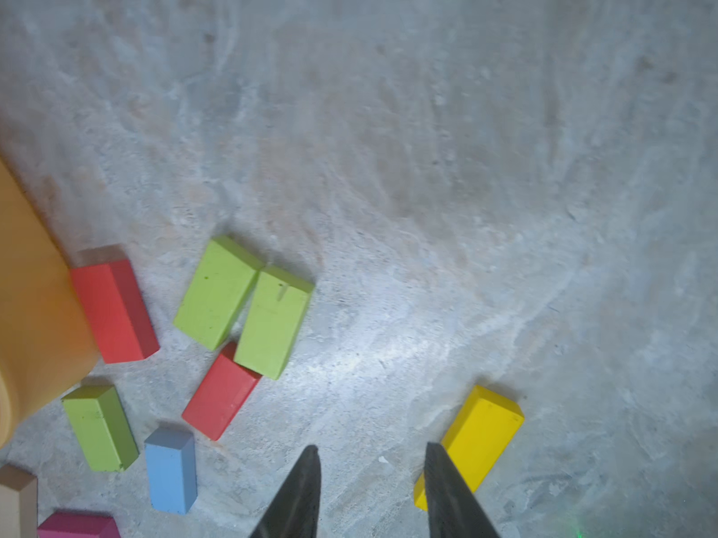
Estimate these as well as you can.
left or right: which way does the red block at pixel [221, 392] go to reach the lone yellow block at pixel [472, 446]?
right
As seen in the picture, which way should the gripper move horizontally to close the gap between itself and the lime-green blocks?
left
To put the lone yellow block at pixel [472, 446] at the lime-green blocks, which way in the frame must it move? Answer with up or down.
up
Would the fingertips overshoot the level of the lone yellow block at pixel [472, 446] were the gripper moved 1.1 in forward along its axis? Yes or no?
no
